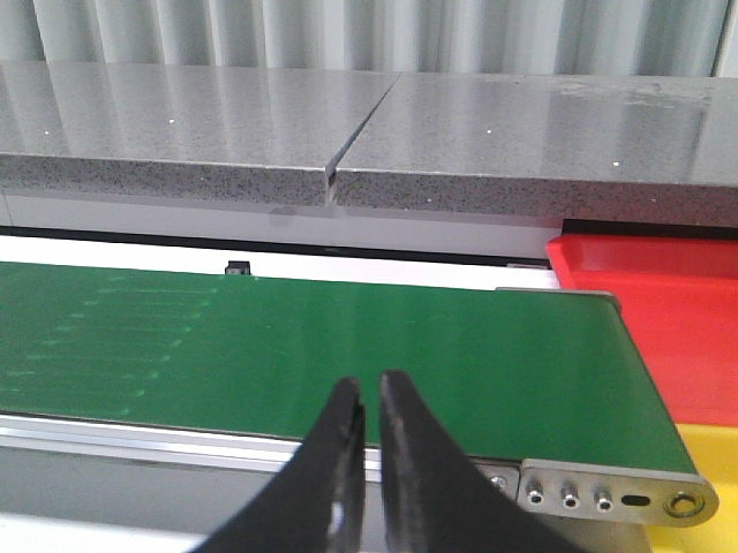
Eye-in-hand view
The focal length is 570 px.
Which is farther away in this picture, the point at (686,20) or the point at (180,257)? Format: JSON
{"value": "point at (686,20)"}
How much distance separates the camera from the point at (319,334) in millimeters? Format: JSON
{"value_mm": 335}
What depth would a depth sensor at the camera report for the point at (379,156) in millimeters? Format: JSON
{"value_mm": 571}
Distance, the point at (379,156) to the point at (686,20) in millimeters? Format: JSON
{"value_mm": 751}
What's the camera's distance to the point at (527,457) in millimeters? Format: JSON
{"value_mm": 252}
